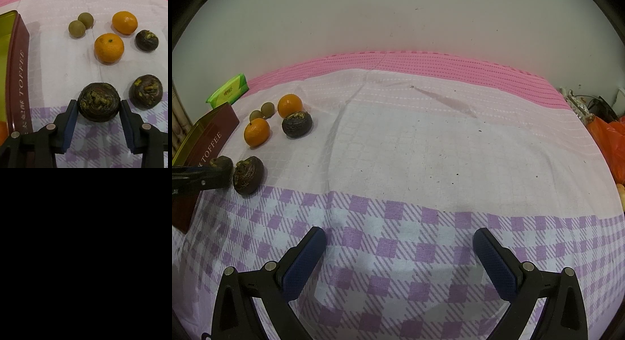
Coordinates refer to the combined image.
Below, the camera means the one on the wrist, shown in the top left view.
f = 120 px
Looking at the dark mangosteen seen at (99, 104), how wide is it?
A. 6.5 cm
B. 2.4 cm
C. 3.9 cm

C

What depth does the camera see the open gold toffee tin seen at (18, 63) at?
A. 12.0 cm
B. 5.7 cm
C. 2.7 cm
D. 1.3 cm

A

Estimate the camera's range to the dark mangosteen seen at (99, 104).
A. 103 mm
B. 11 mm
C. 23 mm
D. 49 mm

A

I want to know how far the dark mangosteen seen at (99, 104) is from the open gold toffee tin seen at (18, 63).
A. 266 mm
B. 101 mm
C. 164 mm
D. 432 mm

B

